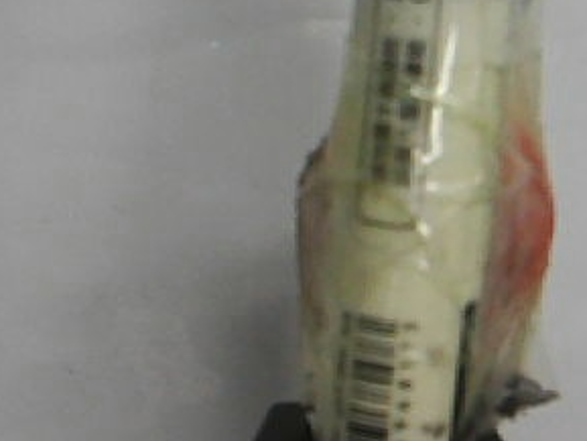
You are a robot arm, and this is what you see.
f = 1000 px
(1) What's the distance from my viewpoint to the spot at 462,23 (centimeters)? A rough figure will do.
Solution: Somewhere near 8 centimeters.
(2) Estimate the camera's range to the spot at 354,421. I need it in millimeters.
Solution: About 92 millimeters.
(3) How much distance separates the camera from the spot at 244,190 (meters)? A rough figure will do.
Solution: 0.16 meters or so.
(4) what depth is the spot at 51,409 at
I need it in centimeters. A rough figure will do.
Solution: I'd say 17 centimeters.
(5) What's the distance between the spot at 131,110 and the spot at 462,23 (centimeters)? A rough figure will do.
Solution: Best guess: 8 centimeters.
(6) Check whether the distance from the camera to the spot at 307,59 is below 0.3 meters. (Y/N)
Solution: Y.
